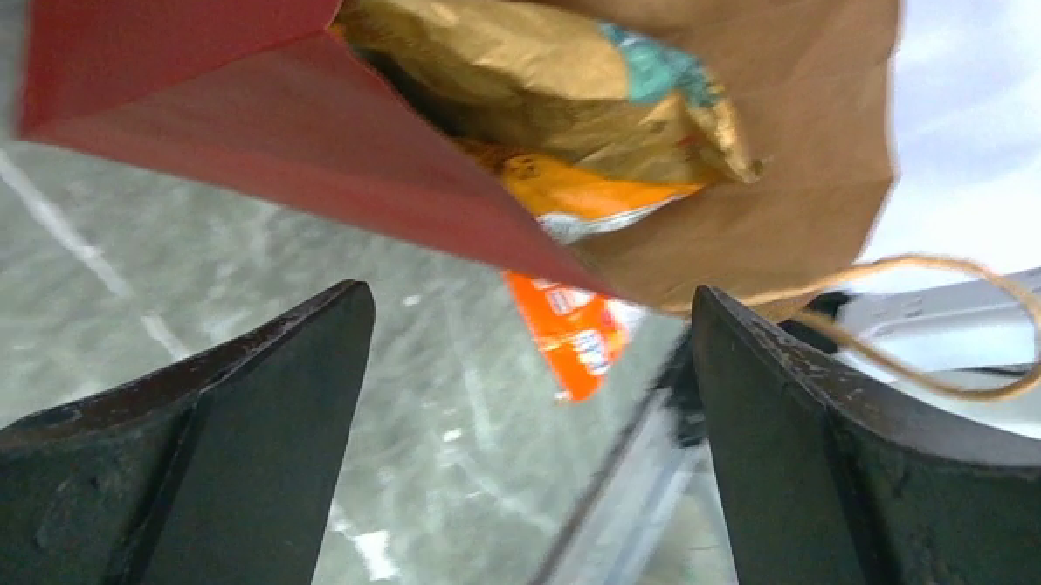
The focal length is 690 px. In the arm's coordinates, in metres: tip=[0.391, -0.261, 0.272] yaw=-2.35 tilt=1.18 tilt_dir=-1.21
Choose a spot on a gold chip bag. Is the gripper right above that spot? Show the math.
Gold chip bag: at (577, 89)
Spot straight below the gripper: (188, 302)
Error right in the picture ~ 0.078 m
Error up in the picture ~ 0.082 m
Picture right, in the arm's axes = (cos(yaw), sin(yaw)) = (cos(-2.35), sin(-2.35)) = (-0.703, -0.711)
Picture up, in the arm's axes = (-sin(yaw), cos(yaw)) = (0.711, -0.703)
Move = error right * picture right + error up * picture up = 0.078 * (-0.703, -0.711) + 0.082 * (0.711, -0.703) = (0.003, -0.113) m
New position = tip + move = (0.391, -0.261) + (0.003, -0.113) = (0.394, -0.374) m
Length of the move = sqrt(0.003**2 + (-0.113)**2) = 0.113 m
Lined up (within 0.02 m)? 0.113 >= 0.02, so no
